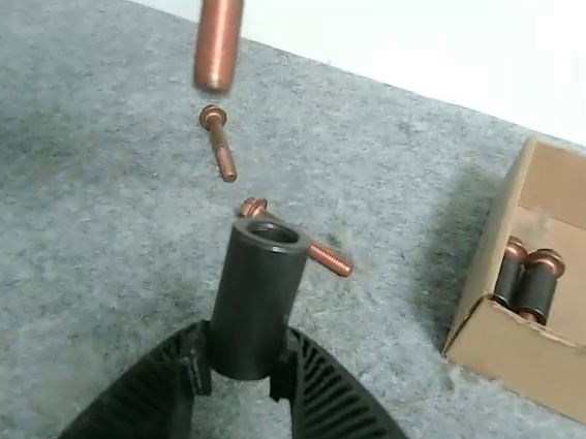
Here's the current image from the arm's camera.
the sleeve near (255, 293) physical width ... 0.018 m
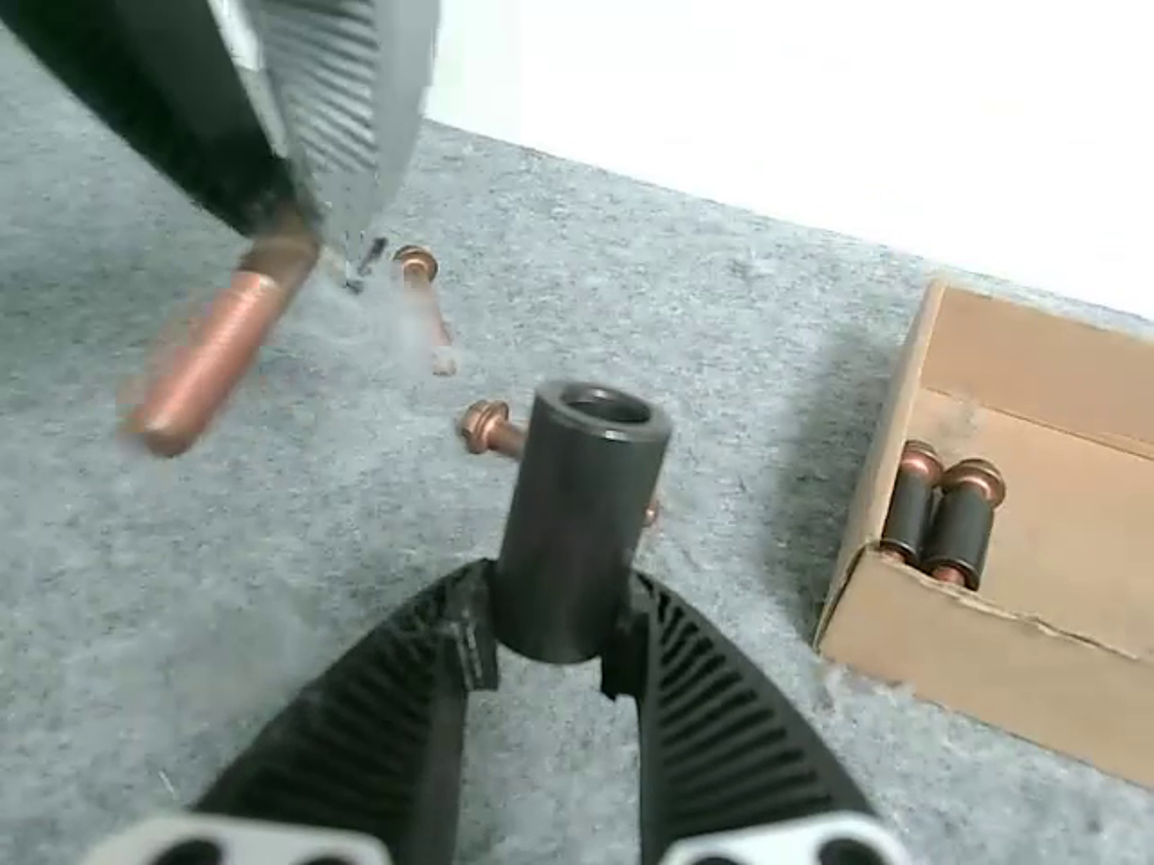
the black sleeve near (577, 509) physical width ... 0.018 m
